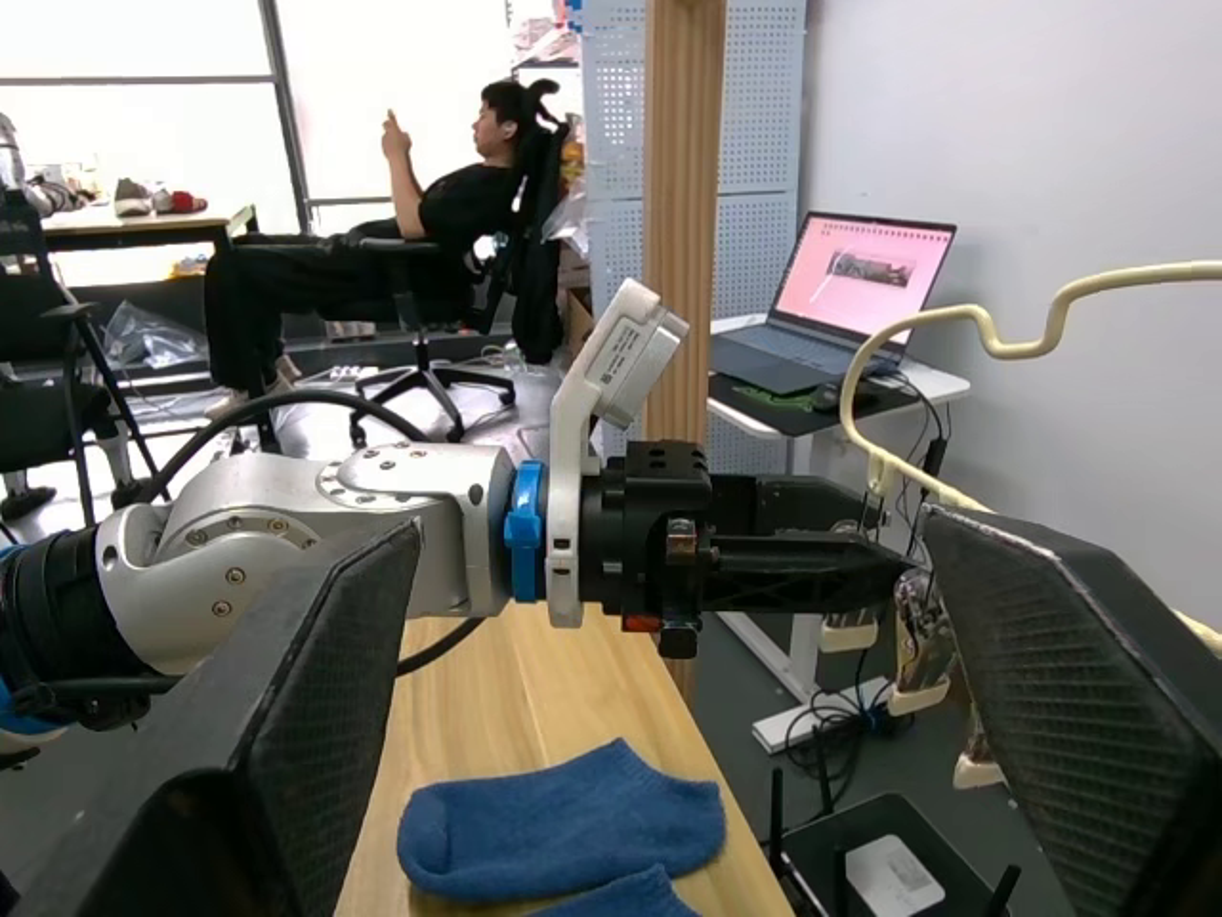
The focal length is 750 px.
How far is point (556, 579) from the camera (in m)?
0.254
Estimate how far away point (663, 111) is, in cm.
46.5
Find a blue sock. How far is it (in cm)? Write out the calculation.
Location: (575, 826)
Opposite edges: (398, 847), (719, 796)
Span in the image = sqrt((719 - 398)**2 + (847 - 796)**2) = 325 px
True span ~ 17.7 cm
Depth = focal length * true span / span in the image = 750 * 17.7 / 325 = 40.8 cm
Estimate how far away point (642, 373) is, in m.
0.250
